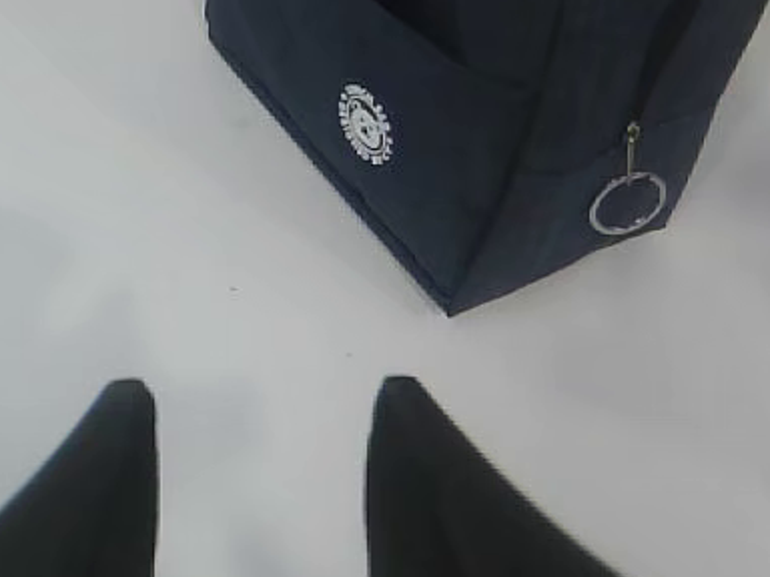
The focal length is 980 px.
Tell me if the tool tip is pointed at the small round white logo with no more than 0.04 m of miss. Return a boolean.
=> False
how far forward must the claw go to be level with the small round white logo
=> Roughly 0.270 m ahead of the tips.
